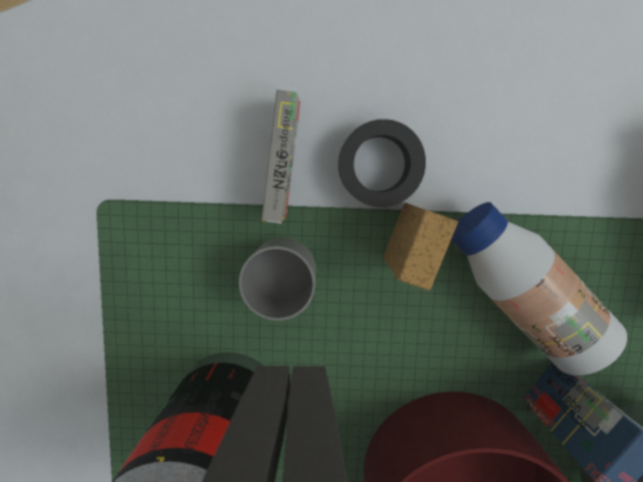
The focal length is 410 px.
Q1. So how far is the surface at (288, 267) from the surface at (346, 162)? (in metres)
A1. 0.074 m

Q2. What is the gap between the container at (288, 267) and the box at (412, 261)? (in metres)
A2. 0.042 m

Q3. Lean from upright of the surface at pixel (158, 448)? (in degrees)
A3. 0 degrees

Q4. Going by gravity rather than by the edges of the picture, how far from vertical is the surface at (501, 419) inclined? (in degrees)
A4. 1 degree

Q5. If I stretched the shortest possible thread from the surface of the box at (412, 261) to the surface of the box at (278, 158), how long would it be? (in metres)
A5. 0.066 m

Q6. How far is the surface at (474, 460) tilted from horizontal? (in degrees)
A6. 0 degrees

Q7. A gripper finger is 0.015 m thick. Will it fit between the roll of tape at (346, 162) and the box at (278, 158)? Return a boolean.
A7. true

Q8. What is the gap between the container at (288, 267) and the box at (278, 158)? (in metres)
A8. 0.012 m

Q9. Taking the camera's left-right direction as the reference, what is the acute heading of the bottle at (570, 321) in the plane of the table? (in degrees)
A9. 45 degrees

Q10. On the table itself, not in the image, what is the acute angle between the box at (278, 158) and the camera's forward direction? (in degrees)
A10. 4 degrees

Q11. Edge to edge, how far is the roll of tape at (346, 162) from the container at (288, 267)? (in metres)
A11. 0.043 m

